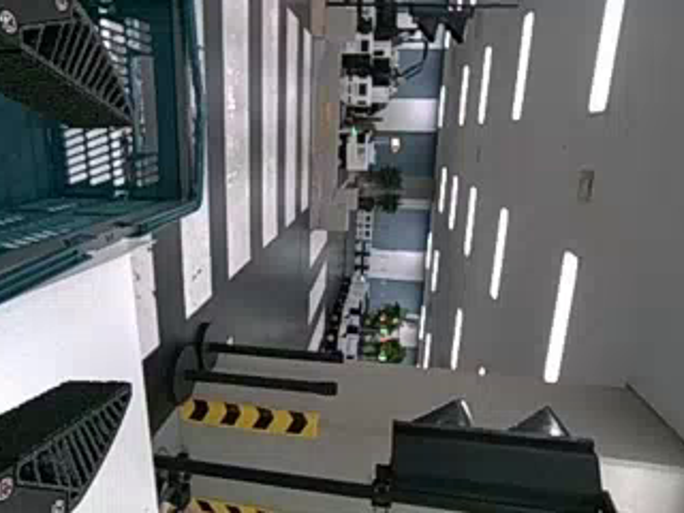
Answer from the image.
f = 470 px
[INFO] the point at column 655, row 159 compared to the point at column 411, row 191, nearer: point at column 655, row 159
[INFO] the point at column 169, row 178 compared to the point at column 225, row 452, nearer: point at column 169, row 178
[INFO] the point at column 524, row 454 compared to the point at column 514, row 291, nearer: point at column 524, row 454
